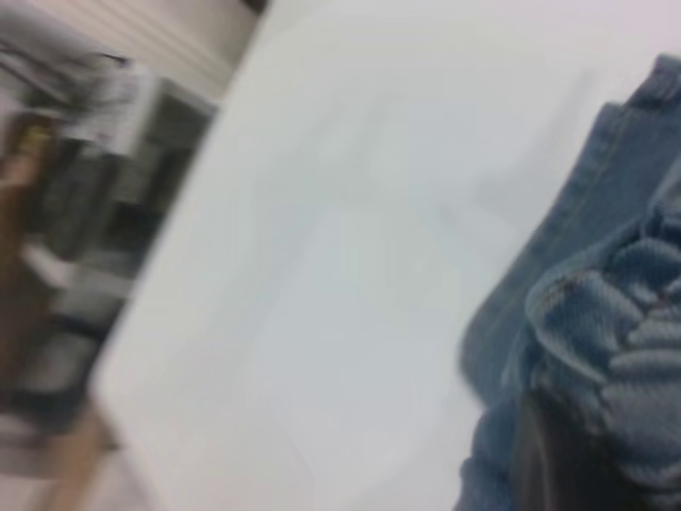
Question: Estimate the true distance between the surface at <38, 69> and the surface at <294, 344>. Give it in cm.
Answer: around 232.3 cm

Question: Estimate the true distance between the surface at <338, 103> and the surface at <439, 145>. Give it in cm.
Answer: around 18.7 cm

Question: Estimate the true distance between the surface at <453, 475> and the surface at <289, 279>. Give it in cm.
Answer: around 29.3 cm

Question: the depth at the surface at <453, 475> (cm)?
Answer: around 40.5 cm

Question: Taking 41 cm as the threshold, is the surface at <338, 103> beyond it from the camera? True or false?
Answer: true

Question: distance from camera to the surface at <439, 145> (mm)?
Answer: around 539 mm

